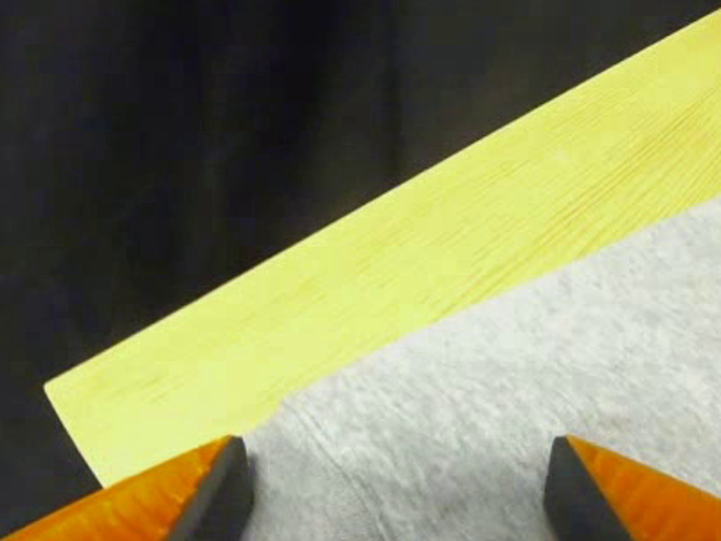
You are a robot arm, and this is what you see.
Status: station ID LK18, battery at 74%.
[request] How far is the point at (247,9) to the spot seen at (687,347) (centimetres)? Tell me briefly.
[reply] That's roughly 47.4 centimetres.
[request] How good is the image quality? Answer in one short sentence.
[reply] The image is rather soft and low in detail, with a very dark background.
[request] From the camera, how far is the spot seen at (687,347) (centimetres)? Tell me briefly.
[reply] Estimated at 18.2 centimetres.
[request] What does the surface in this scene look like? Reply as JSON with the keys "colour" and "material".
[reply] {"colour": "pale yellow", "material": "wood or wood-look"}
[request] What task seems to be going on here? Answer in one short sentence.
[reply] The gripper seems to be handling or about to handle a piece of grey fabric.
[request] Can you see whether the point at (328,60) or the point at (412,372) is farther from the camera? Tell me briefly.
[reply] The point at (328,60).
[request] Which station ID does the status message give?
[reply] Station LK18
